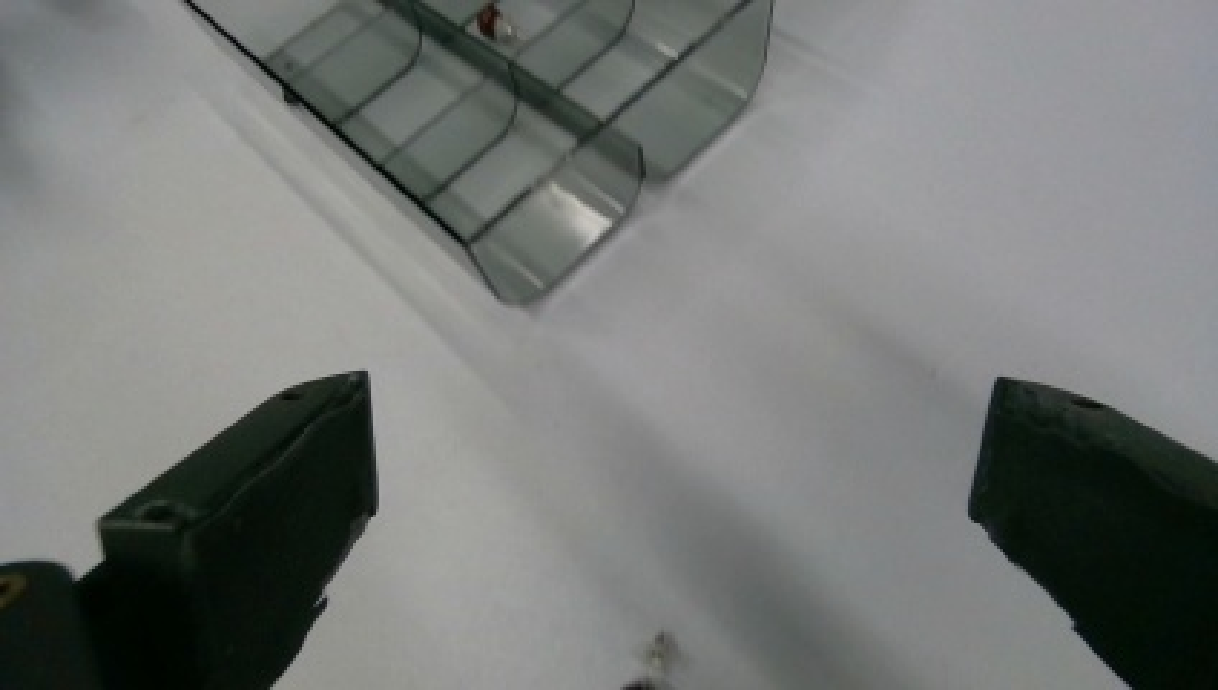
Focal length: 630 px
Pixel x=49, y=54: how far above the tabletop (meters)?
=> Its height is 0.000 m.
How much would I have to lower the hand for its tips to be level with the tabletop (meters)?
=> I'd estimate 0.064 m.
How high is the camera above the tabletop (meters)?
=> It's 0.169 m up.
